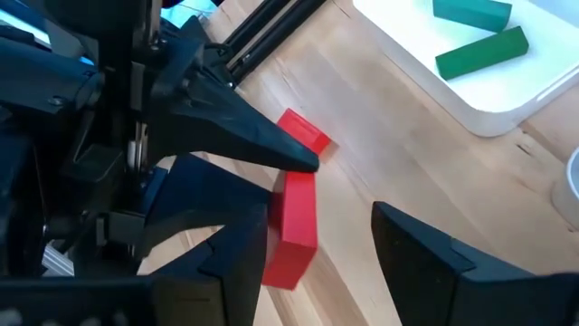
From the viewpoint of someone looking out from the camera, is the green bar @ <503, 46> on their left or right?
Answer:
right
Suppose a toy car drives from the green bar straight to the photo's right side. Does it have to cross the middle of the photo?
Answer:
no
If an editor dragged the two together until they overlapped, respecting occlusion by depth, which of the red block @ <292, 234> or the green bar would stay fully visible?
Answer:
the red block
